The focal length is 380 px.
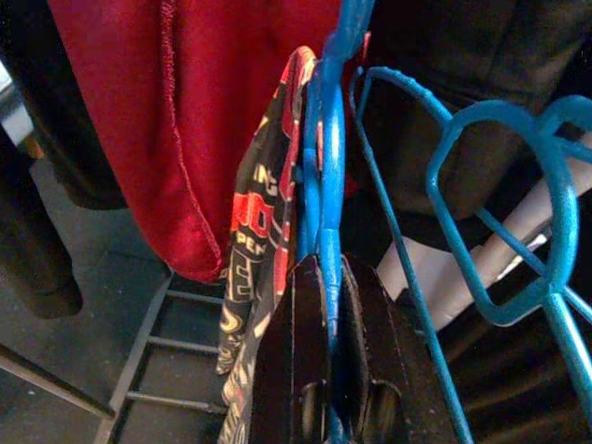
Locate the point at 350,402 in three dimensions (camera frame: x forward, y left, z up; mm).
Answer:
(74, -11, -35)

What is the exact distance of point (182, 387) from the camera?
855 mm

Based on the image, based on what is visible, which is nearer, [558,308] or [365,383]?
[365,383]

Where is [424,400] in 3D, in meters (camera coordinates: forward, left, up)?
(0.064, -0.022, -0.030)

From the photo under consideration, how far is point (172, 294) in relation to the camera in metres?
0.852

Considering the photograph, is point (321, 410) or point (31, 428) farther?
point (31, 428)

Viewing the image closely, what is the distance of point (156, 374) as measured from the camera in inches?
33.96

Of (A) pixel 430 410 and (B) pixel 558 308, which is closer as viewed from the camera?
(A) pixel 430 410

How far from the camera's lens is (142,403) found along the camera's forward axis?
83.0 cm

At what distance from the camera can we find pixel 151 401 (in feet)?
2.572

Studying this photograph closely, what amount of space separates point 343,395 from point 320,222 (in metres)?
0.041

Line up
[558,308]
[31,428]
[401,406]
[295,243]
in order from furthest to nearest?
[31,428] → [295,243] → [558,308] → [401,406]

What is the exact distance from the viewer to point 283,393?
0.209 ft

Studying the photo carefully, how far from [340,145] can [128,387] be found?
815 millimetres

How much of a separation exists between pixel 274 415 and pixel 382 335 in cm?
2.4

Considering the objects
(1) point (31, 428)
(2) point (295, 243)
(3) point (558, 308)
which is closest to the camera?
(3) point (558, 308)

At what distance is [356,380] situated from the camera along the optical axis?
0.070 meters

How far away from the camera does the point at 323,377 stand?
2.52 inches

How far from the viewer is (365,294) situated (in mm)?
81

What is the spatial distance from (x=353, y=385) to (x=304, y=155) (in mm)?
73

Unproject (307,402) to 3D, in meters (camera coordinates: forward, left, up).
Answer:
(0.063, -0.002, -0.030)

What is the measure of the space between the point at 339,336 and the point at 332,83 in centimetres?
6.6
